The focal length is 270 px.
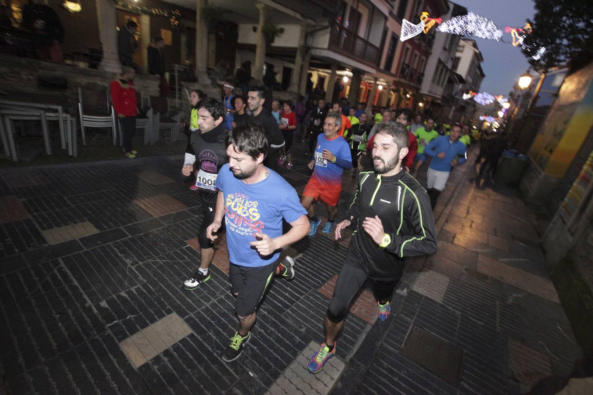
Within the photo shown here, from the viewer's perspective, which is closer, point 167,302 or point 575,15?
point 167,302

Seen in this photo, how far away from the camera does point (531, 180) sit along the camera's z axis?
10.6 metres

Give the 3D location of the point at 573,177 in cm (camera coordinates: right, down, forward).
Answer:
(776, -57, 768)

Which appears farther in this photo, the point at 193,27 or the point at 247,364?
the point at 193,27

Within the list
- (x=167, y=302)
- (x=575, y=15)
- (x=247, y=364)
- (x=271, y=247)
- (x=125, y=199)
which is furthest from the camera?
(x=575, y=15)

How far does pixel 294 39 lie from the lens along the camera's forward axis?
15336mm

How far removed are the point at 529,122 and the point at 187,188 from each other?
1963 centimetres

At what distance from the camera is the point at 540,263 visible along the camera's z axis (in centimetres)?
588

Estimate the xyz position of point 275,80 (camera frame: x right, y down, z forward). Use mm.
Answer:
(-1115, -6125, 14367)

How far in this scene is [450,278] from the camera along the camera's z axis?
4.72 m

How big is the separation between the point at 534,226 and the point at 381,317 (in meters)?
7.48

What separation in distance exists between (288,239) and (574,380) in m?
1.99

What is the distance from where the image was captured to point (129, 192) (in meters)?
5.55

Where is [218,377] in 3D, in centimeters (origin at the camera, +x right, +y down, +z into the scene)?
(-71, 165, 251)

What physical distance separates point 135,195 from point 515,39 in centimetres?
1368

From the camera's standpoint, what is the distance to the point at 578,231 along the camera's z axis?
490cm

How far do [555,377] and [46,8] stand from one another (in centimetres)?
1296

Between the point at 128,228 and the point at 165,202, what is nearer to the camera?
the point at 128,228

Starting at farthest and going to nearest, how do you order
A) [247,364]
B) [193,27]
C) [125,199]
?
[193,27] → [125,199] → [247,364]

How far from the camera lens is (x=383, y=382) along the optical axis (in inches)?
109

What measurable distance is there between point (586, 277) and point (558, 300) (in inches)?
24.2

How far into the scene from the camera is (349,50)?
16.8 metres

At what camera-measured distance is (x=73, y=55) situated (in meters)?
10.5
